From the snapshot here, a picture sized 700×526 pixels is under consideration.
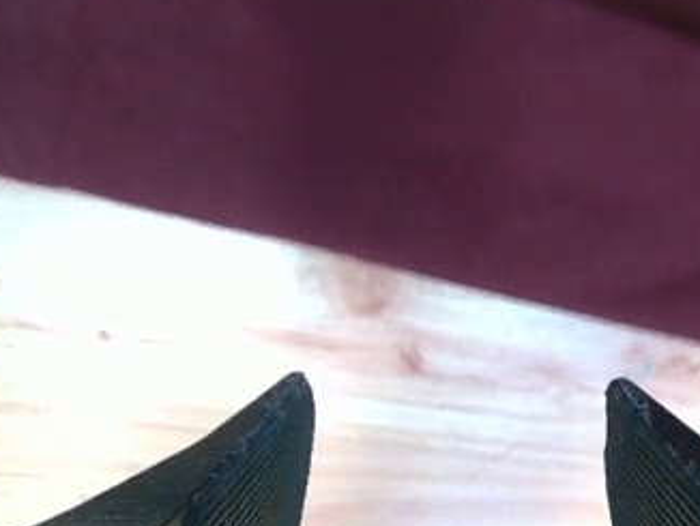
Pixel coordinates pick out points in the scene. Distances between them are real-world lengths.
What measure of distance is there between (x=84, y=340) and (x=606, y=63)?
0.463ft

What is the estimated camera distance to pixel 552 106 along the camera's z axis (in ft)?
0.592

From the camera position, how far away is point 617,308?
20.3 centimetres

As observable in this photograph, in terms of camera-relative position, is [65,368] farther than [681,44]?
Yes

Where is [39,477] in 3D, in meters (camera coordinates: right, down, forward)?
(-0.083, 0.058, 0.236)

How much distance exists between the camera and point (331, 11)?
17.5 cm

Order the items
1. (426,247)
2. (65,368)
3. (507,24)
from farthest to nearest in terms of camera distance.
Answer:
(65,368) → (426,247) → (507,24)

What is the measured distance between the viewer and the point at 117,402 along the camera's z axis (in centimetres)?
22.5

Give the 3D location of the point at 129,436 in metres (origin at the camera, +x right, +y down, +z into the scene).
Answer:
(-0.057, 0.046, 0.230)

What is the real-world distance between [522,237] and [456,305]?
0.026 m

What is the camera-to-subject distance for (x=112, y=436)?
230 mm

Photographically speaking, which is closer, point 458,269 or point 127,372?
point 458,269

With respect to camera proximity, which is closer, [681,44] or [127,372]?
[681,44]

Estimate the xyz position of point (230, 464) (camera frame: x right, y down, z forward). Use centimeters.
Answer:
(-1.4, 2.4, 10.3)

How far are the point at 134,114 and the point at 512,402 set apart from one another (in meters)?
0.118

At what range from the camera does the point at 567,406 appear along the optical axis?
0.725 feet

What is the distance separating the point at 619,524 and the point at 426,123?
94 mm

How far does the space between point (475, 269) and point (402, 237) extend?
20 millimetres

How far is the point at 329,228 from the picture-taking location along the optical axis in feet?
0.645

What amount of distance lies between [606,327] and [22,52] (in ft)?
0.487

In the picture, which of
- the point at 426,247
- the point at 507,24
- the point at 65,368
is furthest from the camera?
the point at 65,368

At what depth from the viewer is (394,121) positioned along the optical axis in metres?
0.183

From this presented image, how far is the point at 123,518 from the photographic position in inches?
3.45
